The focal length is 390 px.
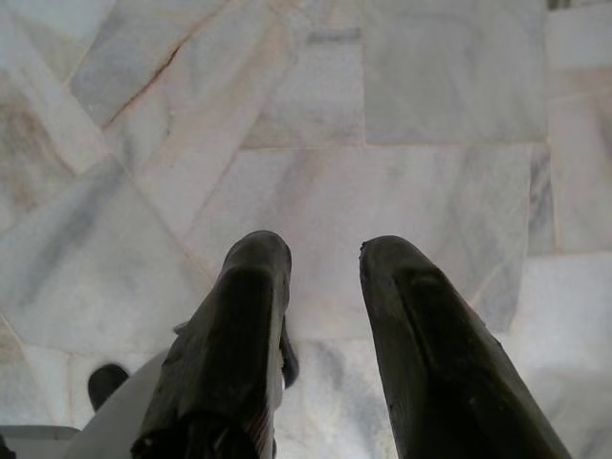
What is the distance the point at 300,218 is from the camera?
2.146ft

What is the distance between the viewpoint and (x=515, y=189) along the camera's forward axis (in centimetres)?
65.5

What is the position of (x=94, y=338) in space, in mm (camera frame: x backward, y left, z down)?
(-647, 353, 193)

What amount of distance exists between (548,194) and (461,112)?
20.5cm

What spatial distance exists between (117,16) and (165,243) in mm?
411

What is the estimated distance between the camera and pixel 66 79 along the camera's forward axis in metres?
0.674

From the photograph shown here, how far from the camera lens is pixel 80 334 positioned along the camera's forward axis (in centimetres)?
64.8

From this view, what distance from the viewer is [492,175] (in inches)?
25.85

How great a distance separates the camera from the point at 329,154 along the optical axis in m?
0.660

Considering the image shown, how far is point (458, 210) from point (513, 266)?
13.1 cm

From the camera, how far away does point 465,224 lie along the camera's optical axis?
2.138 feet

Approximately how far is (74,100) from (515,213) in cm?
78.9

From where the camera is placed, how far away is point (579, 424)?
2.092 ft

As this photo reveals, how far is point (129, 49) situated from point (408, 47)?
1.608 ft

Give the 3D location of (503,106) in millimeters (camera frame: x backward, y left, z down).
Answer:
(-665, -348, -206)

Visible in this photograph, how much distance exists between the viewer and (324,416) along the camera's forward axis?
634mm

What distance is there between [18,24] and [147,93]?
0.854ft

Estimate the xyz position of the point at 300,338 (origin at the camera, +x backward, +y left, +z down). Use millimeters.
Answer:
(-640, 5, 190)
